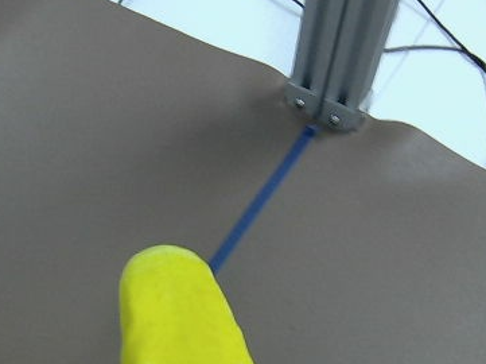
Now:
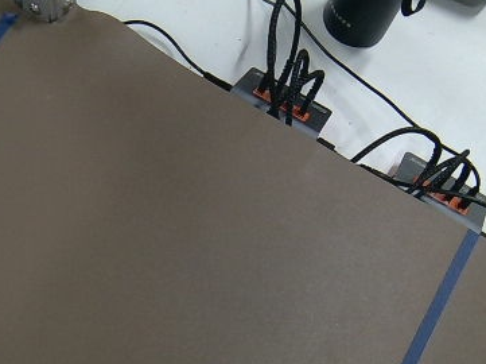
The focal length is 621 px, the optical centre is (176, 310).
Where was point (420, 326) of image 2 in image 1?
out of view
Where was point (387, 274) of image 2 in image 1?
out of view
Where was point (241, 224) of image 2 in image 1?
out of view
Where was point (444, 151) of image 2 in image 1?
out of view
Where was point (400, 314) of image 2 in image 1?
out of view
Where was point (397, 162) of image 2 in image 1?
out of view
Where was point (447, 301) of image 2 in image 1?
out of view
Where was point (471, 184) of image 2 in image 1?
out of view
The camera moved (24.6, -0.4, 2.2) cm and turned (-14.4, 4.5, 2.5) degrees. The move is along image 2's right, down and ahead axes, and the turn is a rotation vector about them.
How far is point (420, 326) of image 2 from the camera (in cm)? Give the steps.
In image 1: out of view, so can't triangulate
Depth by eye ≈ 45.4 cm
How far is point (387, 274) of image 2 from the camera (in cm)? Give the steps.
In image 1: out of view, so can't triangulate
Depth by eye ≈ 46.4 cm
